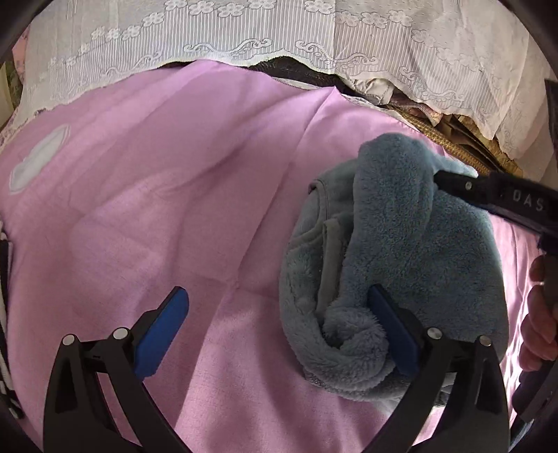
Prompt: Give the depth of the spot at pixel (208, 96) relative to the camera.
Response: 267mm

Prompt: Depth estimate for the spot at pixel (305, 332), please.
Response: 104mm

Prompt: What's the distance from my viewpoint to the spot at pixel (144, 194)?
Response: 159mm

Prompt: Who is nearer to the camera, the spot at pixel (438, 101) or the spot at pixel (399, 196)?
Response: the spot at pixel (399, 196)

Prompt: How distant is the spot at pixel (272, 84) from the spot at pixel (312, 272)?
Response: 332mm

